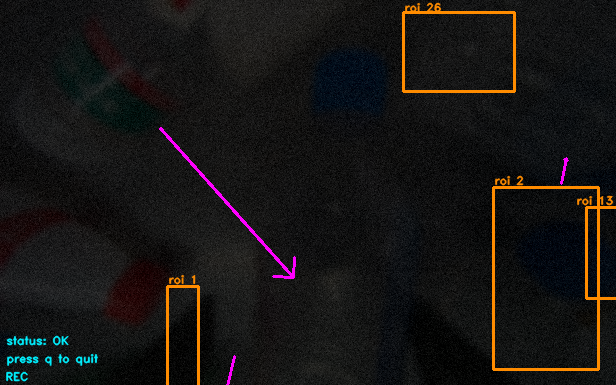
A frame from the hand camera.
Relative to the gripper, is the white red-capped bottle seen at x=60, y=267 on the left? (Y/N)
Y

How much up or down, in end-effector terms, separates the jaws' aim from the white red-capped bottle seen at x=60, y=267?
up by 2 mm

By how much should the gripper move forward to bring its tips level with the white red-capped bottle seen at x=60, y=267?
21 mm

